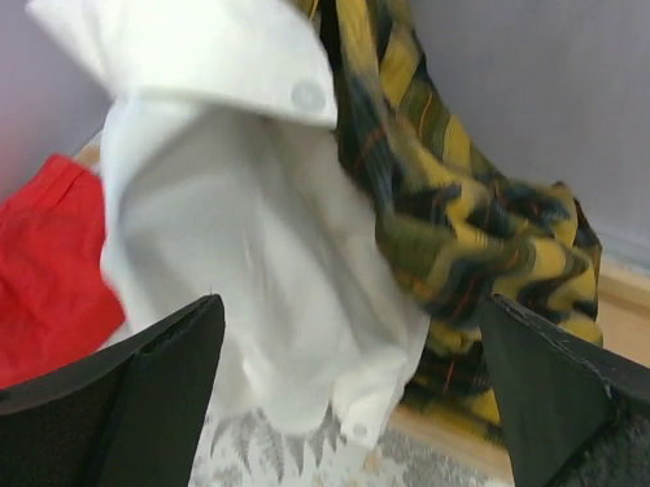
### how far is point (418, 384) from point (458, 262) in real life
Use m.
0.259 m

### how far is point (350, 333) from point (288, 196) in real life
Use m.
0.077 m

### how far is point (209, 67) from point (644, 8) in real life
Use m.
0.392 m

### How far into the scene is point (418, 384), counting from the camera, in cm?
45.6 cm

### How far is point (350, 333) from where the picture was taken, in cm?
25.9 cm

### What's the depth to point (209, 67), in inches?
6.1 in

